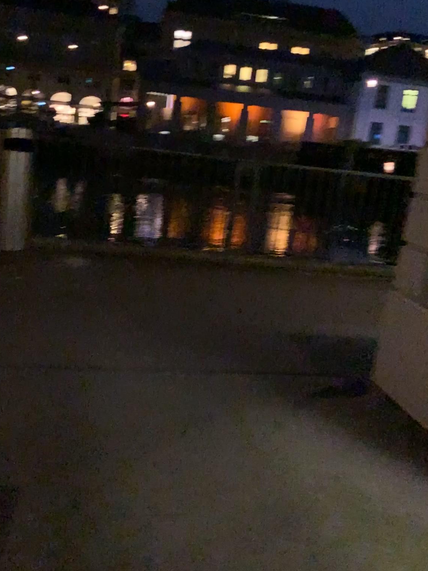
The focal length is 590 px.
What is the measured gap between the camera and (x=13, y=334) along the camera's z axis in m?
3.65

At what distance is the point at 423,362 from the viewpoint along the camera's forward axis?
3.07 metres

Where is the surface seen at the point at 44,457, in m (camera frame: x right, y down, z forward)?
(-0.69, 0.70, 2.43)

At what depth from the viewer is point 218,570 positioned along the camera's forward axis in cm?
190

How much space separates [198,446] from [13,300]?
2.26 meters

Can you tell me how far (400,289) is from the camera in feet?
10.6

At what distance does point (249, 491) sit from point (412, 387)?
1257mm

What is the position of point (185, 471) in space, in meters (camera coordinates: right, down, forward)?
(-0.12, 0.75, 2.41)

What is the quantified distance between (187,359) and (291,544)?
1.65m

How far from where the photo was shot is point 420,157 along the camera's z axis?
10.0 feet

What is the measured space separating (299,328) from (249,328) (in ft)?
1.30

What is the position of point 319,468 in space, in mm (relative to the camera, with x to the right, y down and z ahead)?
(442, 769, 2531)

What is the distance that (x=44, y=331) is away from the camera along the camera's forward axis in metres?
3.74

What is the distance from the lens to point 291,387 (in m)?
3.37

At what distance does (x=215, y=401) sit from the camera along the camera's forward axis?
307 centimetres

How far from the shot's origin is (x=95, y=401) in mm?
2916
